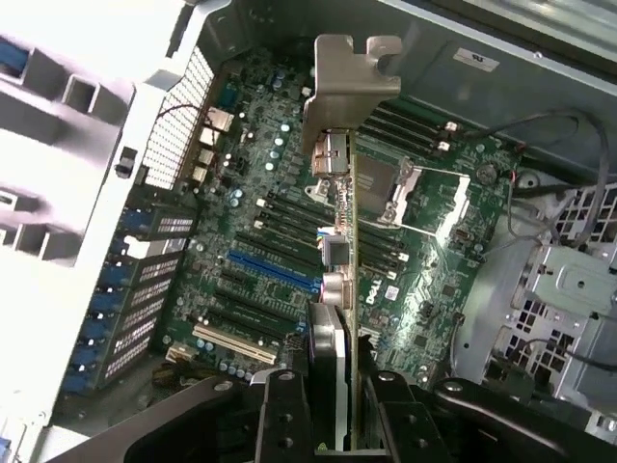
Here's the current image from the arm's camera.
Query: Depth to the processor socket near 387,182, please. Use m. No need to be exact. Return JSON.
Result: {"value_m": 0.38}
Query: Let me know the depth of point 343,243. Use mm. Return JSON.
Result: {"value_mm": 140}
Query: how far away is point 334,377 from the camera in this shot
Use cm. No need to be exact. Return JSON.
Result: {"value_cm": 12}
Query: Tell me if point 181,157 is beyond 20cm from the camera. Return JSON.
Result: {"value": true}
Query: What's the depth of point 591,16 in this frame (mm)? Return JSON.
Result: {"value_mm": 228}
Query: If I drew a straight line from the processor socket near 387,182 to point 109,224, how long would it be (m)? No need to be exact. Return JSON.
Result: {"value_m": 0.25}
